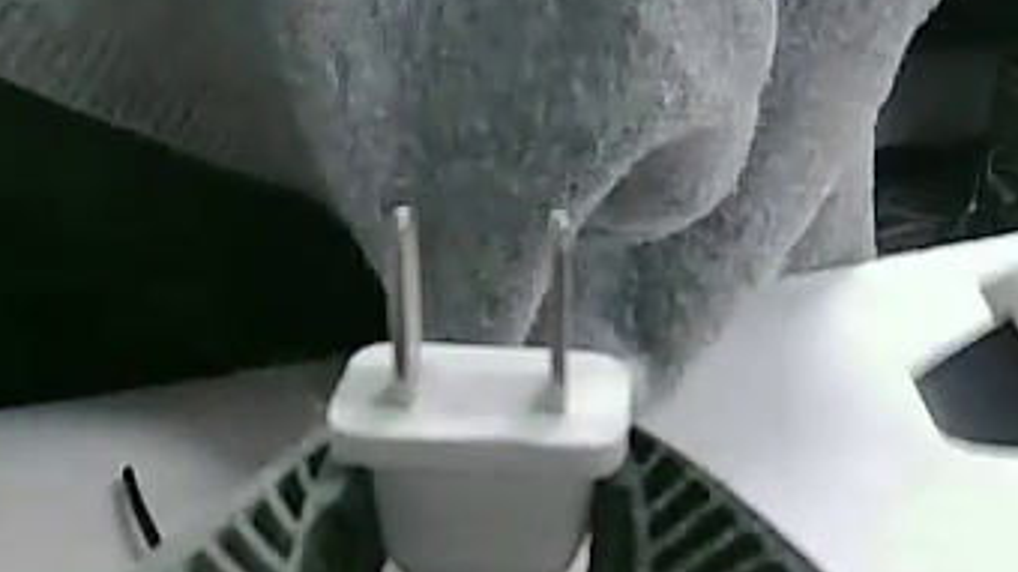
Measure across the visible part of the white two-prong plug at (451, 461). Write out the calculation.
Actual span ≈ 2.4 cm
Opposite edges: (331, 420), (588, 508)
Span in the image = √((588 − 331)² + (508 − 420)²) = 272 px
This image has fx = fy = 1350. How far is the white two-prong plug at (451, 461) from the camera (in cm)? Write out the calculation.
Depth = focal length × actual span / span in the image = 1350 × 2.4 / 272 = 11.9 cm
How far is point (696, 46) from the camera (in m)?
0.369
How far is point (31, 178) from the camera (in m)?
0.440
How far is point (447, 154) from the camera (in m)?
0.373
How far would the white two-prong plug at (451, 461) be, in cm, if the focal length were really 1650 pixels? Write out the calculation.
Depth = focal length × actual span / span in the image = 1650 × 2.4 / 272 = 14.6 cm
